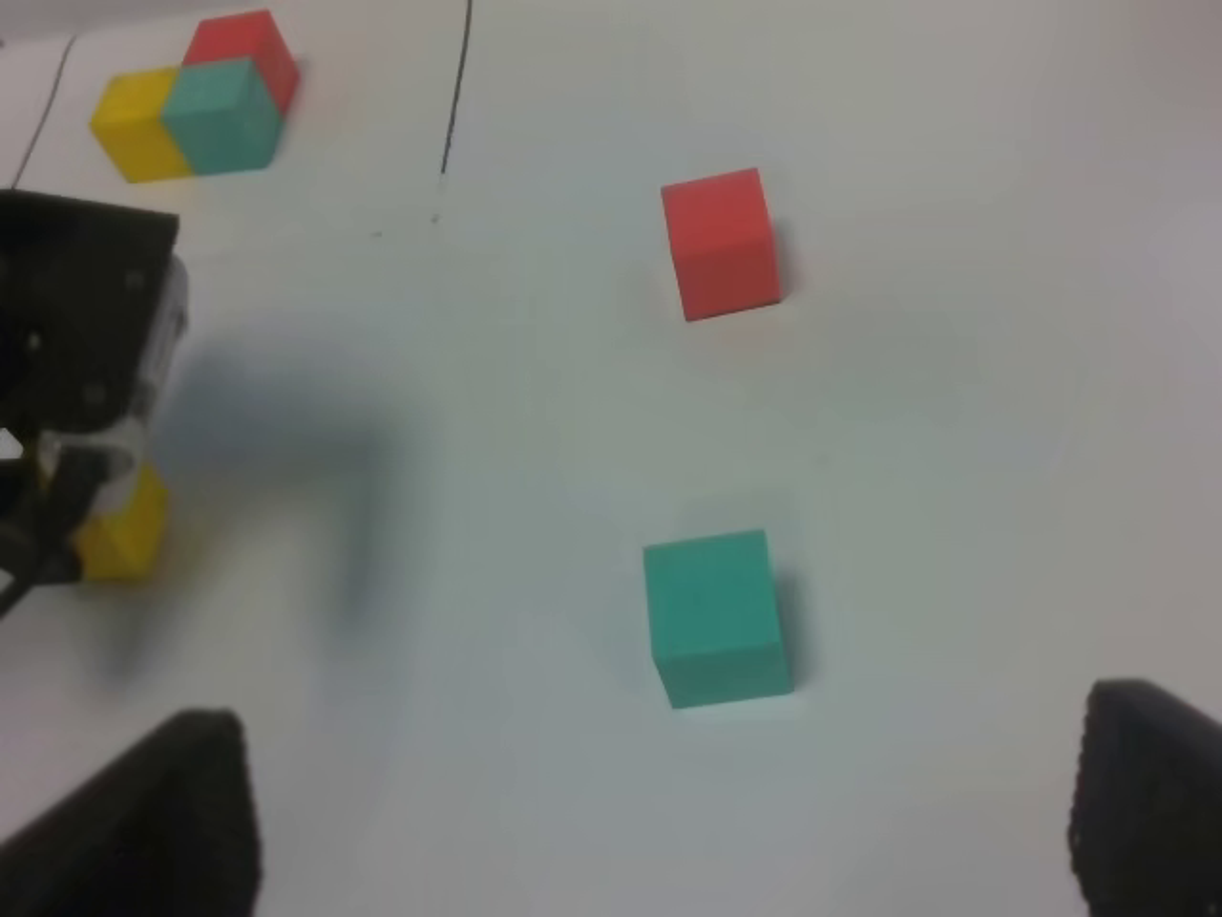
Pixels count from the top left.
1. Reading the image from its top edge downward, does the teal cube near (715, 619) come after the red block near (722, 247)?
yes
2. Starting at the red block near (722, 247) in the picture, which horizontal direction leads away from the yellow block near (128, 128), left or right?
right
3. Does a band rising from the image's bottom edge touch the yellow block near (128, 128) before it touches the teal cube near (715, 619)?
no
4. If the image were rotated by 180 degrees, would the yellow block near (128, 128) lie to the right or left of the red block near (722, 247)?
right
